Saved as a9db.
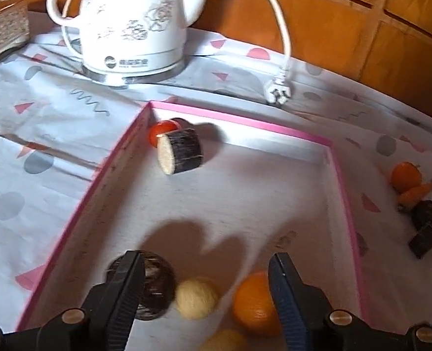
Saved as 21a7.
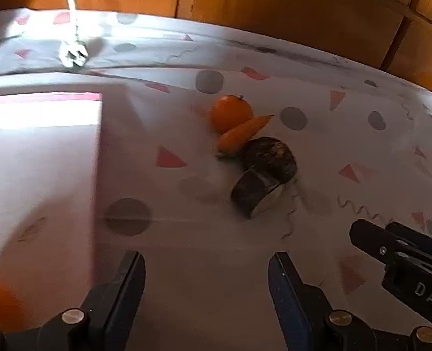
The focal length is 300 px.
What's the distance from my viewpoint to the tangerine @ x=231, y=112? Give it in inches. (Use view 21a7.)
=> 10.2 inches
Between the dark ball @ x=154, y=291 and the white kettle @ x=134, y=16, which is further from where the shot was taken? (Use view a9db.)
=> the white kettle
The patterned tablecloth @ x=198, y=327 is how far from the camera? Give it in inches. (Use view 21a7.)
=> 5.9 inches
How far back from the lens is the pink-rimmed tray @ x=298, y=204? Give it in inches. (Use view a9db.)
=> 9.9 inches
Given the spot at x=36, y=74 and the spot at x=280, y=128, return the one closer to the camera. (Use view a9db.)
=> the spot at x=280, y=128
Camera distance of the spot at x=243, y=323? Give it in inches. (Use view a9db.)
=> 5.9 inches
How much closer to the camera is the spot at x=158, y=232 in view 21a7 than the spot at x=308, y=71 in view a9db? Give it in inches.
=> 9.8 inches
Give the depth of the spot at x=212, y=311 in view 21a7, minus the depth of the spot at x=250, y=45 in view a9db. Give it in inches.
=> -10.8 inches
